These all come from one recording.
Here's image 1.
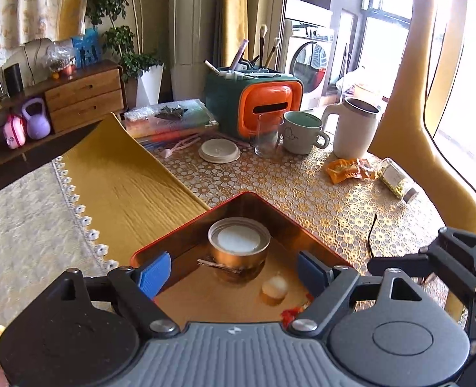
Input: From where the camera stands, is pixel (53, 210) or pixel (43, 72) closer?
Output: Depth-wise, of pixel (53, 210) and pixel (43, 72), the nearer is pixel (53, 210).
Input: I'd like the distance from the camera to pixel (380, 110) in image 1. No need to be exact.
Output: The distance from the camera to pixel (380, 110) in image 1 is 45 centimetres.
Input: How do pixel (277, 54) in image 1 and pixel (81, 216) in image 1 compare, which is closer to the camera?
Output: Looking at pixel (277, 54) in image 1 and pixel (81, 216) in image 1, the camera sits closer to pixel (81, 216) in image 1.
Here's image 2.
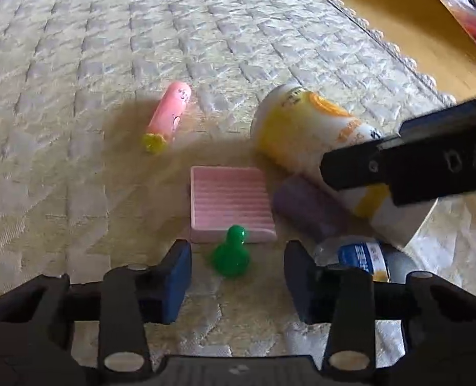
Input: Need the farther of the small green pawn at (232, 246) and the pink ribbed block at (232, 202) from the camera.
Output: Checking the small green pawn at (232, 246) against the pink ribbed block at (232, 202), the farther from the camera turns out to be the pink ribbed block.
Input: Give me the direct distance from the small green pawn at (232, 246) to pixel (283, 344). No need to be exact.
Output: Going straight from the small green pawn at (232, 246) to pixel (283, 344) covers 5 centimetres.
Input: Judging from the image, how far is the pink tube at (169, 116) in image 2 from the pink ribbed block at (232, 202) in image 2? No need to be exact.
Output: The straight-line distance between the pink tube at (169, 116) in image 2 and the pink ribbed block at (232, 202) in image 2 is 7 centimetres.
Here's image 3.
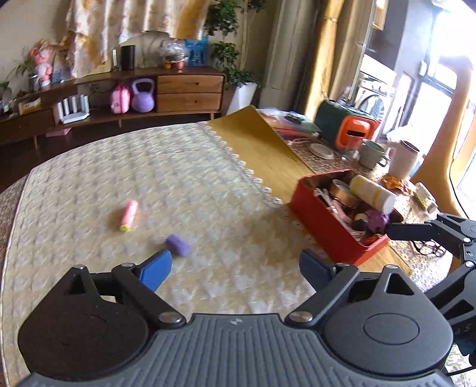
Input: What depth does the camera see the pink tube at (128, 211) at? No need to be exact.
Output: The camera sees the pink tube at (128, 211) at a depth of 34 centimetres.
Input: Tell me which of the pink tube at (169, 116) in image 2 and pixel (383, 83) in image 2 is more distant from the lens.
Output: Of the pair the pink tube at (169, 116) in image 2 and pixel (383, 83) in image 2, the one farther out is pixel (383, 83) in image 2.
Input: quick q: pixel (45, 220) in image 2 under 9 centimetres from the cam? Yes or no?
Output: no
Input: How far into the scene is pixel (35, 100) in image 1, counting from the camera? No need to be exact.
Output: Pixel (35, 100) in image 1 has a depth from the camera of 100 centimetres.
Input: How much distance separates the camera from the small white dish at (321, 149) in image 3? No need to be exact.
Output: The small white dish at (321, 149) in image 3 has a depth from the camera of 66 centimetres.
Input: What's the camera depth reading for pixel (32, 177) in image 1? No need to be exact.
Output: Seen from the camera, pixel (32, 177) in image 1 lies at a depth of 40 centimetres.
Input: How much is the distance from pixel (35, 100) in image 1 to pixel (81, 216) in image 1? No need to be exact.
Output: The distance of pixel (35, 100) in image 1 from pixel (81, 216) in image 1 is about 133 centimetres.
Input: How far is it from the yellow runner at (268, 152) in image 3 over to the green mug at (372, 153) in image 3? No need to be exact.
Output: The yellow runner at (268, 152) in image 3 and the green mug at (372, 153) in image 3 are 35 centimetres apart.
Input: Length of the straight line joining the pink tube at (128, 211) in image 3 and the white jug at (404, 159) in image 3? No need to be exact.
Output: The white jug at (404, 159) in image 3 lies at a distance from the pink tube at (128, 211) in image 3 of about 78 centimetres.
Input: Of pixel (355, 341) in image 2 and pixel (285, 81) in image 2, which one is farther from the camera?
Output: Given pixel (285, 81) in image 2 and pixel (355, 341) in image 2, the farther one from the lens is pixel (285, 81) in image 2.
